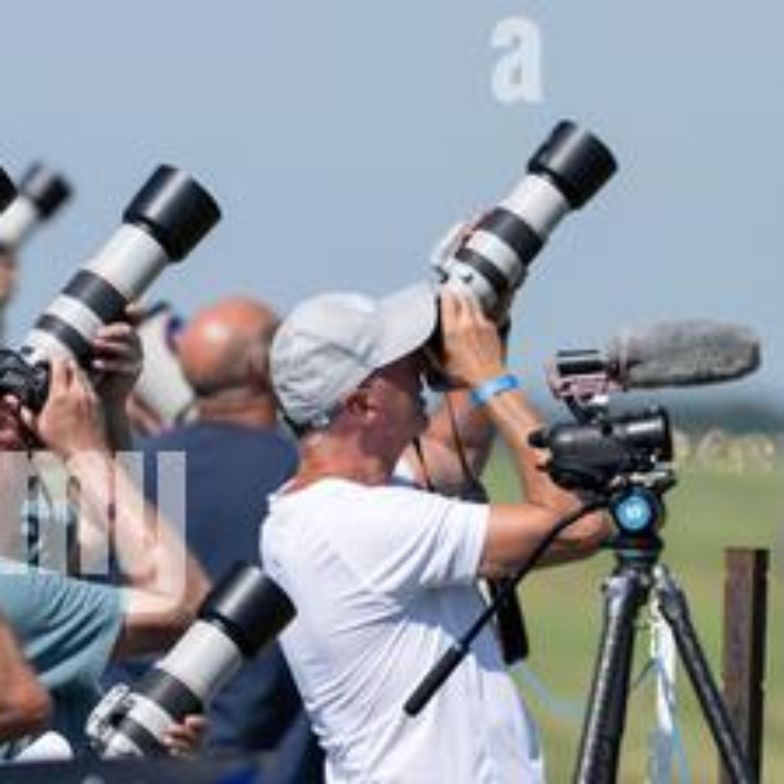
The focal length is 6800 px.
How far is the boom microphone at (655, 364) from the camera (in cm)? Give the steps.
Opposite edges: (547, 368), (761, 346)
True size parallel to the image plane ≈ 37.2 cm
Size in the image = √((761 − 547)² + (368 − 346)²) = 215 px
Depth = focal length × true size ÷ size in the image = 6800 × 37.2 ÷ 215 = 1176.6 cm
